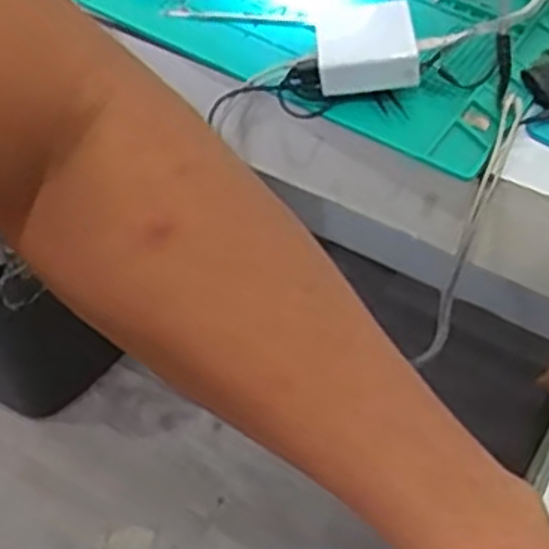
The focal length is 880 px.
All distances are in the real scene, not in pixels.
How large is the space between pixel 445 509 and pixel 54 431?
119.9 cm

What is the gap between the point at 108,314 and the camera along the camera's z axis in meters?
0.326

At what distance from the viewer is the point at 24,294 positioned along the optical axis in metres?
1.184

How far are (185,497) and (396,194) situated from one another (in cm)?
74.0

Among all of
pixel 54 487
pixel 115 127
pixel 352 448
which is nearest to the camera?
pixel 115 127

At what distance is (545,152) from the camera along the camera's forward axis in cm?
73.8

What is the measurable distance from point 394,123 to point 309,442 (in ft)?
1.514

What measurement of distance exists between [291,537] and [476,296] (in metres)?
0.636

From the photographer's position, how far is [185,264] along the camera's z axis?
0.305 metres

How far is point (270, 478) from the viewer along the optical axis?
52.96 inches

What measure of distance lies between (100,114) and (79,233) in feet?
0.135

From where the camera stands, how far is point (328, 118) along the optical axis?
756 mm

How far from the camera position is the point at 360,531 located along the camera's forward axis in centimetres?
129.6

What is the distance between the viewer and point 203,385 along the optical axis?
1.096 feet

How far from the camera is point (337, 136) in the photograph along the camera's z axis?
2.557ft

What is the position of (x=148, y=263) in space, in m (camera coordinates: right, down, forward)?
(-0.042, -0.004, 0.306)

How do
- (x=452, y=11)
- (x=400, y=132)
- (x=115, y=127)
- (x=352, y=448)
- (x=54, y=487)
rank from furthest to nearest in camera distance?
(x=54, y=487) → (x=452, y=11) → (x=400, y=132) → (x=352, y=448) → (x=115, y=127)

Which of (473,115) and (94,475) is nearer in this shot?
(473,115)

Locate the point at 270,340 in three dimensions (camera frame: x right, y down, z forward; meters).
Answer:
(-0.001, 0.023, 0.315)

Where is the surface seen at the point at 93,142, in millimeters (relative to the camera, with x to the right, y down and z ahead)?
(-59, -43, 295)

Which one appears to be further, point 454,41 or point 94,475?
point 94,475

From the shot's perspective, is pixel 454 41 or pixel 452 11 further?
pixel 452 11
